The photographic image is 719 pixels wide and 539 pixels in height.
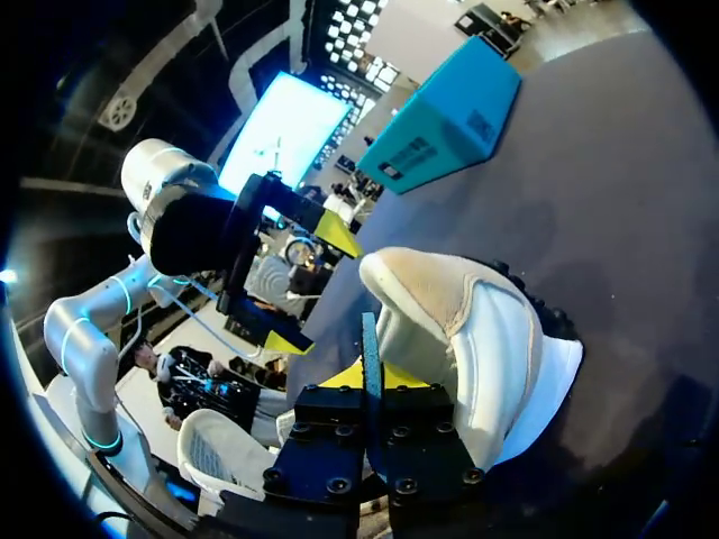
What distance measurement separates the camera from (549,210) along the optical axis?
0.524 ft

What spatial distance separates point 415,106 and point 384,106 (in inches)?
269.83

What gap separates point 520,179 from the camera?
212mm

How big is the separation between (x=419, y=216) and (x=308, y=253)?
112.83 inches

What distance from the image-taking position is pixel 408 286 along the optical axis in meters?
0.087

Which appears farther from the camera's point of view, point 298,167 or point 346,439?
point 298,167

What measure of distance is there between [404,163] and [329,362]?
16.48 inches

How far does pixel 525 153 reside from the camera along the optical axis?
8.67 inches

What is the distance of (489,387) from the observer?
0.073m

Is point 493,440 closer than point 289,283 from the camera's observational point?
Yes

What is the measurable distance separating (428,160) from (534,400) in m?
0.404

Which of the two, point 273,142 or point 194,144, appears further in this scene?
point 194,144

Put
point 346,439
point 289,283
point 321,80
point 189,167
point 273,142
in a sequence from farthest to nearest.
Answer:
point 321,80, point 289,283, point 273,142, point 189,167, point 346,439

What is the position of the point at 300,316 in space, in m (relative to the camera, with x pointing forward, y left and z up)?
(3.066, 1.010, -0.540)

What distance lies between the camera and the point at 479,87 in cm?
26.5

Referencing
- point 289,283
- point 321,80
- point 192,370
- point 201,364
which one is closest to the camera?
point 192,370

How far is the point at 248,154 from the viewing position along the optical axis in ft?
4.594

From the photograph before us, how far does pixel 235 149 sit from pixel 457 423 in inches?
77.10

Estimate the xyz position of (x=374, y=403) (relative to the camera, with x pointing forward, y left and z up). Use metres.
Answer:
(0.084, 0.000, -0.051)

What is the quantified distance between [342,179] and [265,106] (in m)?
4.905

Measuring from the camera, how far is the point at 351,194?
453.6cm

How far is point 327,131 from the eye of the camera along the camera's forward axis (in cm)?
138.6

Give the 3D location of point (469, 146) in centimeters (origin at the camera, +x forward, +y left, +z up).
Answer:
(29.1, -13.8, 19.1)
